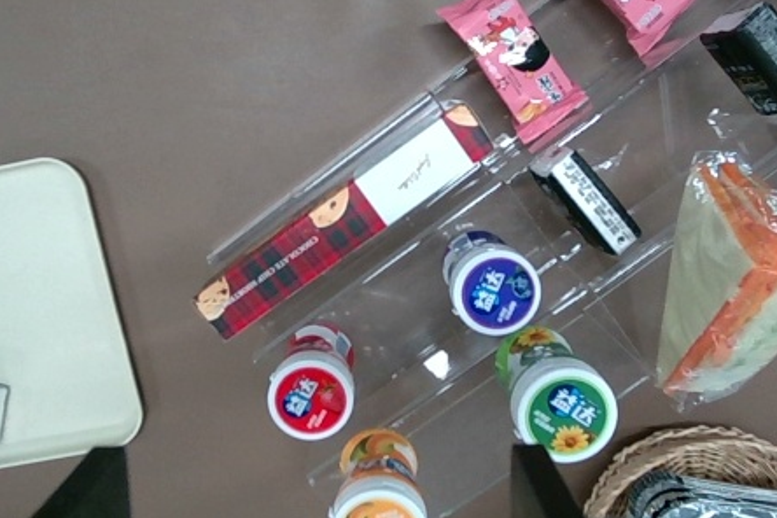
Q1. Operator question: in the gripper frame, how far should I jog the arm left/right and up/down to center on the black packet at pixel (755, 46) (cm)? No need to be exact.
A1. Go 25 cm right and 13 cm up.

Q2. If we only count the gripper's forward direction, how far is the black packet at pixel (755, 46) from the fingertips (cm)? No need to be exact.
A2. About 29 cm along the axis.

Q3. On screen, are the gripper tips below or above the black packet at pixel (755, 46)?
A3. In the photo, the gripper tips are below the black packet at pixel (755, 46).

